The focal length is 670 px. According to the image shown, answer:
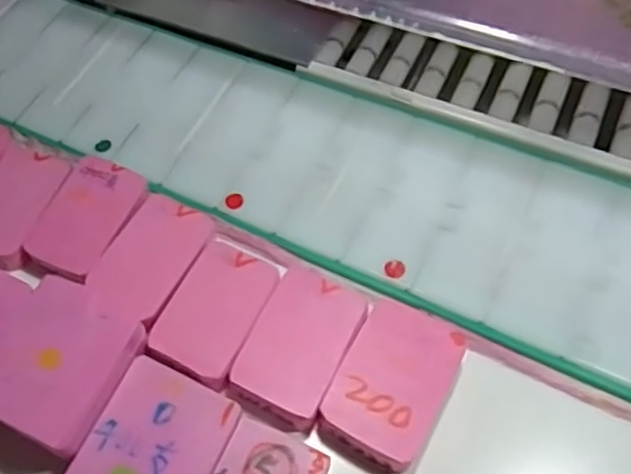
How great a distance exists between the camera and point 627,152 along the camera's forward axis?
1.413ft

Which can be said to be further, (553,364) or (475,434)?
(475,434)

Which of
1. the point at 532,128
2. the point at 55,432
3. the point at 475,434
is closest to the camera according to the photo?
the point at 55,432

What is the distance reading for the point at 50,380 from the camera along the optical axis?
11.55 inches

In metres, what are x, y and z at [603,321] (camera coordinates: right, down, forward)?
(0.136, 0.040, 0.361)

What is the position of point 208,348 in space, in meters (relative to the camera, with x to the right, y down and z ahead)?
(-0.054, 0.055, 0.330)

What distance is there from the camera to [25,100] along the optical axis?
0.42m

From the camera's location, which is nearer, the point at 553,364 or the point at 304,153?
the point at 553,364

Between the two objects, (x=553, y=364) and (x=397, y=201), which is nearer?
(x=553, y=364)

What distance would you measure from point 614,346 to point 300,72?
239 millimetres

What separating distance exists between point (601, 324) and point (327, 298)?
0.13 m

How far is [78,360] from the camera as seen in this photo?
0.30 meters

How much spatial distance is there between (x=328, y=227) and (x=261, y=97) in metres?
0.10

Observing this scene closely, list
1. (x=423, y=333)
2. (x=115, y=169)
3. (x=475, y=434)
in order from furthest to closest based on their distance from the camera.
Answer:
1. (x=475, y=434)
2. (x=115, y=169)
3. (x=423, y=333)

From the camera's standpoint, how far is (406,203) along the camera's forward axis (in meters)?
0.39

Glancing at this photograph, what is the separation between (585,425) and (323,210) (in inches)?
20.09

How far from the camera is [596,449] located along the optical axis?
0.76 metres

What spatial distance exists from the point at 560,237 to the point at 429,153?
0.268 ft

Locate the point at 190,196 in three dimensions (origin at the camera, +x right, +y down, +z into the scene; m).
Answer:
(-0.074, -0.024, 0.386)

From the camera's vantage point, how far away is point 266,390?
32.1 centimetres

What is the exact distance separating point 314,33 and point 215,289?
218mm

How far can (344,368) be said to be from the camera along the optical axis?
0.33m

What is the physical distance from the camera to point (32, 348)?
0.30m
